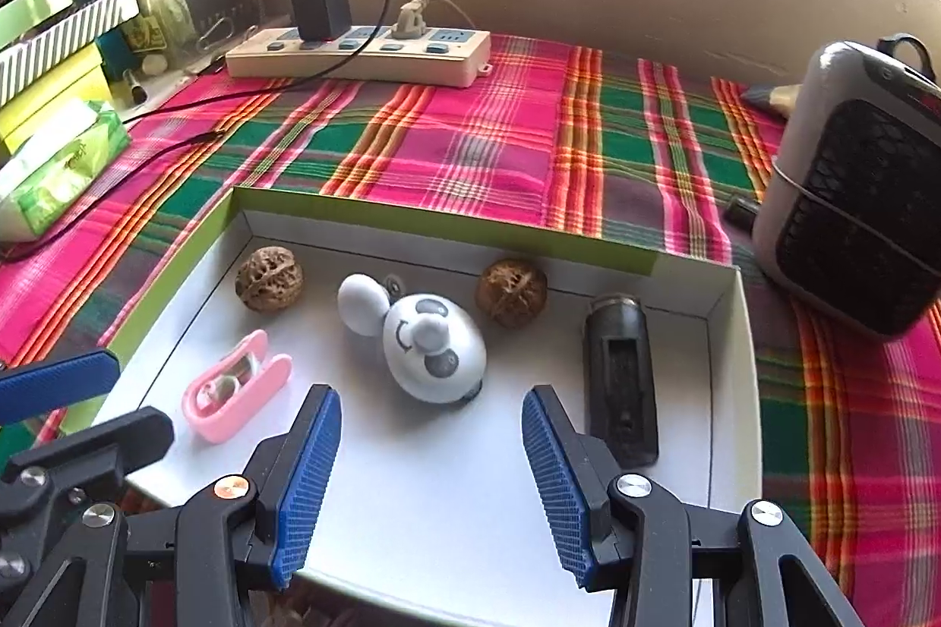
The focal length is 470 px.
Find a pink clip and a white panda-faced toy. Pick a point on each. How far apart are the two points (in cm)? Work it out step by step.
Pink clip: pixel (222, 398), depth ~ 16.7 cm
White panda-faced toy: pixel (432, 340), depth ~ 16.7 cm
Gap across the image ~ 8.6 cm
Depth gap = 16.7 - 16.7 = 0.0 cm
Straight-line distance = sqrt(gap across the image**2 + depth gap**2) = sqrt(8.6**2 + 0.0**2) = 8.6 cm
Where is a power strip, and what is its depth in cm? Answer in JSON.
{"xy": [445, 55], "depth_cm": 33.8}
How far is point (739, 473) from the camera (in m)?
0.121
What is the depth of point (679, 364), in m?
0.174
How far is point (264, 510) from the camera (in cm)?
7.2
